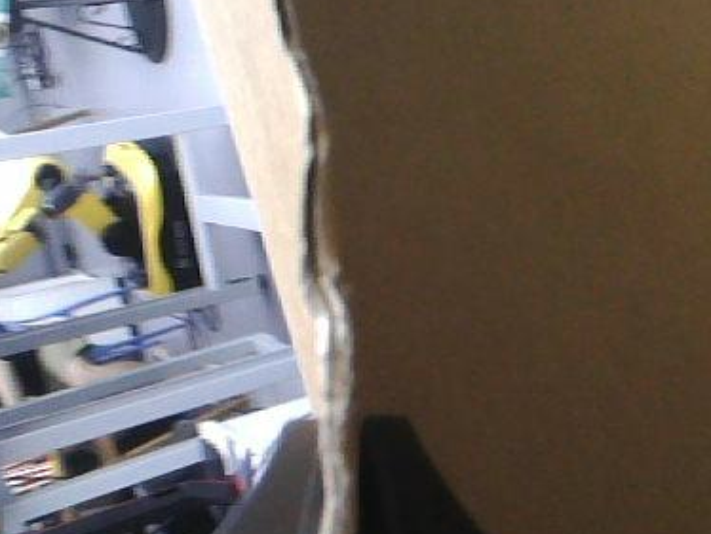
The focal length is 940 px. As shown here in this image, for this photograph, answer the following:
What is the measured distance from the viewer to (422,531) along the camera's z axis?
0.088m

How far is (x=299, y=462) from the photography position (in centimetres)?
10.2

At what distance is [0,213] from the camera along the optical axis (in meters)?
3.509

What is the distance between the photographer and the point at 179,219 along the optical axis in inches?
127.42

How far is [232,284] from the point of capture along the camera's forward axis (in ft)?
9.692

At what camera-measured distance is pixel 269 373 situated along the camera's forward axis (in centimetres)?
200.2

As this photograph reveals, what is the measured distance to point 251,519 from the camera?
0.091 meters

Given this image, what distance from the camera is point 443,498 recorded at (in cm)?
9.4

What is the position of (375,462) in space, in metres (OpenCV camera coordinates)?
(0.002, 0.021, 0.102)

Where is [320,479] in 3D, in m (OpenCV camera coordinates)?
(-0.004, 0.022, 0.098)

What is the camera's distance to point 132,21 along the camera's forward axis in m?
3.268
